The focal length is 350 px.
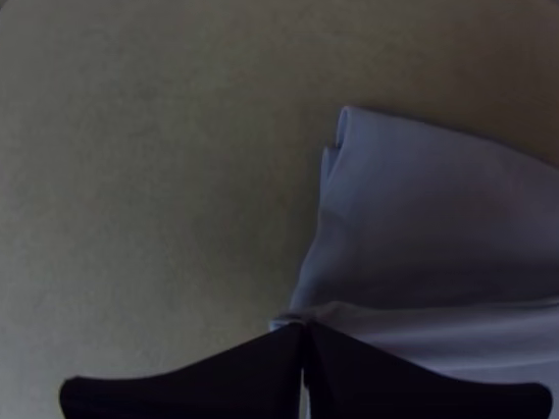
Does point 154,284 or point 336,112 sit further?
point 336,112

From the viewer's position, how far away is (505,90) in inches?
7.02

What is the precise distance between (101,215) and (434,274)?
148mm

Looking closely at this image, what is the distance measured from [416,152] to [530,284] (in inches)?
3.39

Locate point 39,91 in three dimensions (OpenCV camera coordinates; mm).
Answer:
(-146, -74, 169)

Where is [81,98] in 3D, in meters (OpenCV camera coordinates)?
(-0.109, -0.063, 0.165)

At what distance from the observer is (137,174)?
15.2 centimetres

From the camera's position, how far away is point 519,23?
0.672 feet

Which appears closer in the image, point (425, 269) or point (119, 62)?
point (425, 269)

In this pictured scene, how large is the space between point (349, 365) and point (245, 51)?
16.3 cm

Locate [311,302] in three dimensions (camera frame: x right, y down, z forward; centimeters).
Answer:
(1.2, 3.6, 13.5)

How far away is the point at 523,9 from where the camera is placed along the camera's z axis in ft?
0.700

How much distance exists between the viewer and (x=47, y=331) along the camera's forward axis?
130 millimetres

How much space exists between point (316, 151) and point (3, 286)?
17.1cm

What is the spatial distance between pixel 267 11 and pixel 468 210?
15.6 cm

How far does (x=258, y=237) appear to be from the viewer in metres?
0.145

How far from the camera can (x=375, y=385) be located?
0.052 meters

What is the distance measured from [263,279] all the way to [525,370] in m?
0.133

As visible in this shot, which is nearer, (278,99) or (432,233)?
(432,233)

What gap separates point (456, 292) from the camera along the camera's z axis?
5.29 inches

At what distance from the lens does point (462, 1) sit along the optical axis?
0.203m
